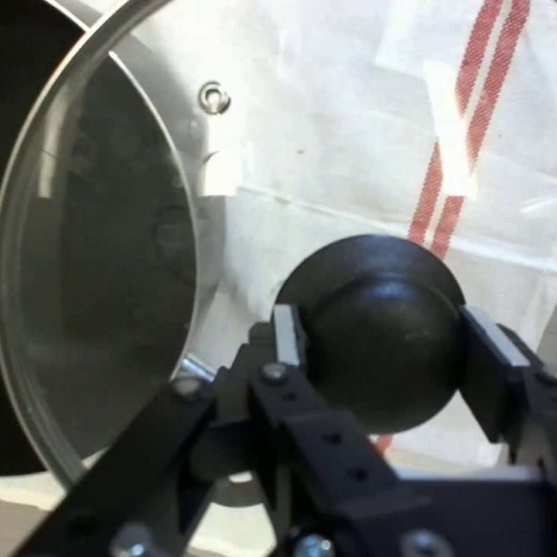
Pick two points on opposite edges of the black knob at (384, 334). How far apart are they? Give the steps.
Real size ≈ 5.9 cm
Edges: (344, 238), (422, 423)
Size in the image = √((422 - 344)² + (423 - 238)²) = 201 px
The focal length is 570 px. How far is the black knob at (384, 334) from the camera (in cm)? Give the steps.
Distance = focal length · real size / size in the image = 570 · 5.9 / 201 = 16.7 cm
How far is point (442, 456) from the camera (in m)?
0.384
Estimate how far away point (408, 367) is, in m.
0.154
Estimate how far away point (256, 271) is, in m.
0.361
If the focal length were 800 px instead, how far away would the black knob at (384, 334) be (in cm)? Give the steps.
Distance = focal length · real size / size in the image = 800 · 5.9 / 201 = 23.5 cm
